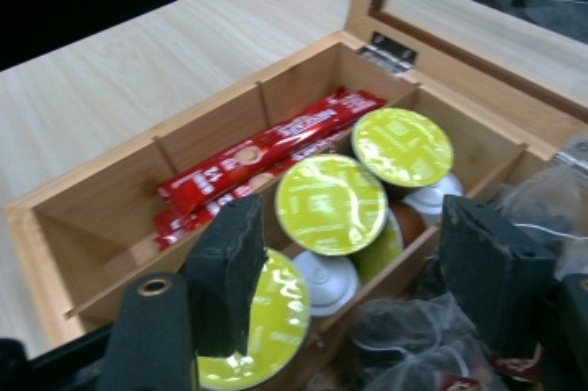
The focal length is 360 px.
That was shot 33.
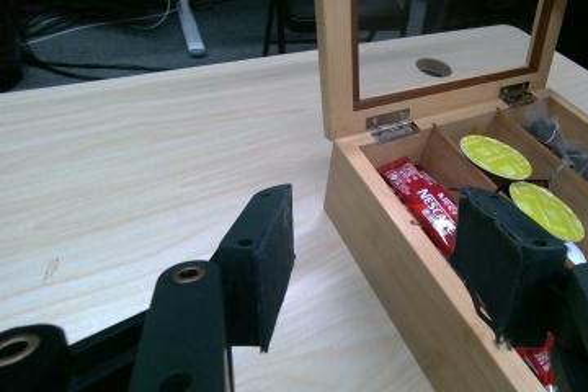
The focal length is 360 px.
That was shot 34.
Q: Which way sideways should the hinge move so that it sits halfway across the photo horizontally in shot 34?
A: left
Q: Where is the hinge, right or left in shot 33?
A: right
